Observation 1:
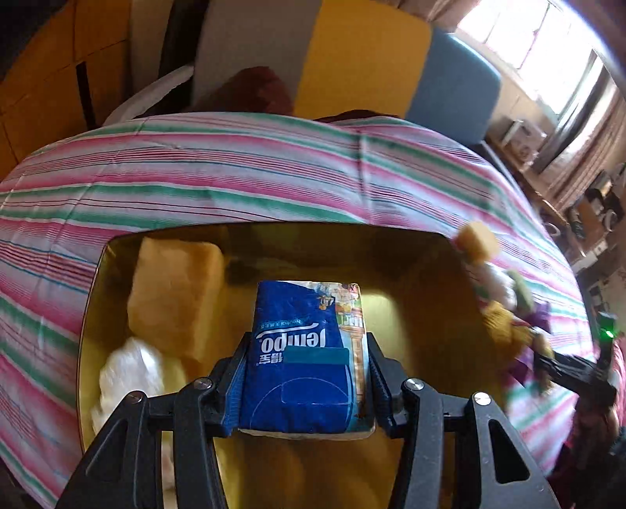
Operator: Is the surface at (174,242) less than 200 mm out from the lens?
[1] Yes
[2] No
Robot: [1] Yes
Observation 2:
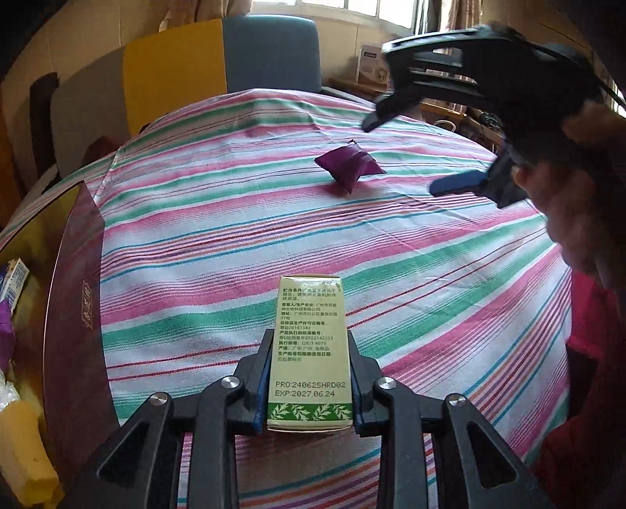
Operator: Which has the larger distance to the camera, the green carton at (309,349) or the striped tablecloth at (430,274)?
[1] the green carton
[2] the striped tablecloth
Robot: [2] the striped tablecloth
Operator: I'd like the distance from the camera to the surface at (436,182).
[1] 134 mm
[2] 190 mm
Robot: [2] 190 mm
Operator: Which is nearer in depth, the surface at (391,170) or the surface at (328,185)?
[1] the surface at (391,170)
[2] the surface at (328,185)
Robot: [2] the surface at (328,185)
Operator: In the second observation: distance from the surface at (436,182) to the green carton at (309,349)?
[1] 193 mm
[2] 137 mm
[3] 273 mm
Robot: [1] 193 mm
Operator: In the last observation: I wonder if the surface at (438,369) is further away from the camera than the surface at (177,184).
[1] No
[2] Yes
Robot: [1] No
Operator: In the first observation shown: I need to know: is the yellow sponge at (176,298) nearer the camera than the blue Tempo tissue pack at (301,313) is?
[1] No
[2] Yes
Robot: [1] No
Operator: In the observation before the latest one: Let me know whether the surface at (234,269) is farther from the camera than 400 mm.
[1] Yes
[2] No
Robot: [2] No
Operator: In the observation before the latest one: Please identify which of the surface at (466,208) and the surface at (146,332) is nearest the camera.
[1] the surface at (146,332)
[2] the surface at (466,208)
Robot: [1] the surface at (146,332)
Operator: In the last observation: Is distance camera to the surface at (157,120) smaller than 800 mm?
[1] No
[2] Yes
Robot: [2] Yes
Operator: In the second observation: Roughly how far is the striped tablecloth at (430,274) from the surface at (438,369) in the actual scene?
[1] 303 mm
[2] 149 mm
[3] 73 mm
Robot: [3] 73 mm
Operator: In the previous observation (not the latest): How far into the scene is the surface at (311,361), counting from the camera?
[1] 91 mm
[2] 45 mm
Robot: [1] 91 mm
